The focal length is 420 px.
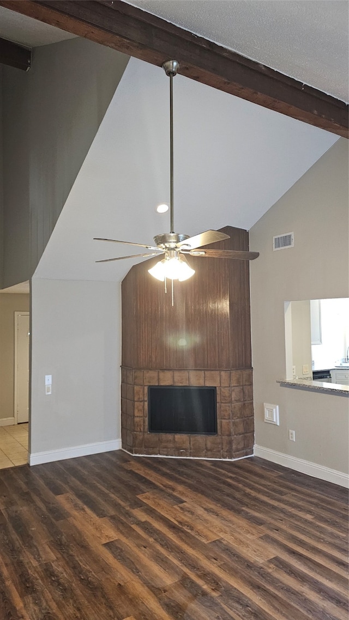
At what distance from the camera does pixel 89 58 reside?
3631 millimetres

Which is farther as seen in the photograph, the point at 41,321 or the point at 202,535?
the point at 41,321

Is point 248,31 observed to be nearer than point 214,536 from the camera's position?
Yes

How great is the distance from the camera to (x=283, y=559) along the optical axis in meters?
2.97

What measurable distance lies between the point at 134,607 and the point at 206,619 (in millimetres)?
439

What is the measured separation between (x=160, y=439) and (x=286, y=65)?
4343 millimetres

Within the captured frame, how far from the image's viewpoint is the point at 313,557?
9.84 feet

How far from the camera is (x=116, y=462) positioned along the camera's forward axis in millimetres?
5168

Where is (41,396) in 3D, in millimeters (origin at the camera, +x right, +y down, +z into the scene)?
(-1668, 1088, 5203)

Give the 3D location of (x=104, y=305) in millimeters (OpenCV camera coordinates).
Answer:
(-971, -57, 5762)

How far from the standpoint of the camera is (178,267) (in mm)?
2627

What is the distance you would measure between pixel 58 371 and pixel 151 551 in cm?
278

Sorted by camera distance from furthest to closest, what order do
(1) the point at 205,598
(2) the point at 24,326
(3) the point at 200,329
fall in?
(2) the point at 24,326
(3) the point at 200,329
(1) the point at 205,598

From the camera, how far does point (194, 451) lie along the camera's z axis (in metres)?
5.20

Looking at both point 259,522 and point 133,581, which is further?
point 259,522

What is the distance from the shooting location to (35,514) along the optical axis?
382 cm

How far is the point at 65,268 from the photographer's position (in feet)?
16.9

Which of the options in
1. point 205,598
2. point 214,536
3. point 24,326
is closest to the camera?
point 205,598

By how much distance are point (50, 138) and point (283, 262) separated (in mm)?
2974

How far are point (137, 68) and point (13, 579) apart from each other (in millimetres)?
3628

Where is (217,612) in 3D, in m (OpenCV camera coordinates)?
(0.25, 1.78, 2.44)

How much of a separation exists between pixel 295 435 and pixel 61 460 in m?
2.90

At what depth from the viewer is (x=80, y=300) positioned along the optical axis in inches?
219
